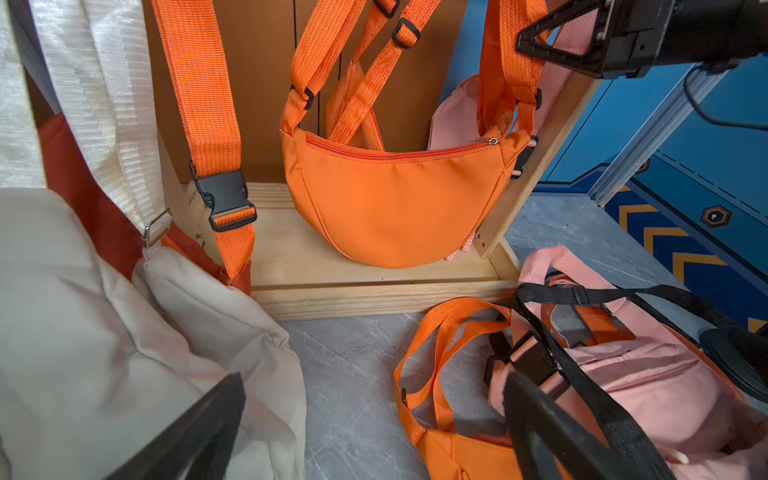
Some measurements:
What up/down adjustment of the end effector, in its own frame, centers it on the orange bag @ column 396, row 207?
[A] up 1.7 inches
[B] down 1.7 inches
B
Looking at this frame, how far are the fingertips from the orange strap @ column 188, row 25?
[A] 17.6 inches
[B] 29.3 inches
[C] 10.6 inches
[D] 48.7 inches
C
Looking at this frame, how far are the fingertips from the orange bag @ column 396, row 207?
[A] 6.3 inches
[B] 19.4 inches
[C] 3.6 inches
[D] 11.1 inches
D
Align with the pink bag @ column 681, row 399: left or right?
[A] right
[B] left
A
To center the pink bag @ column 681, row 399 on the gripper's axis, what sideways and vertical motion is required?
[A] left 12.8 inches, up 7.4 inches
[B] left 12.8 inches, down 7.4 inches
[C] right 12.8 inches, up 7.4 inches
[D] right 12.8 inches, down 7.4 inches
D
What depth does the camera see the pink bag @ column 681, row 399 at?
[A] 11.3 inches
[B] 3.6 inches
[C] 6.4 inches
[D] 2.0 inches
A
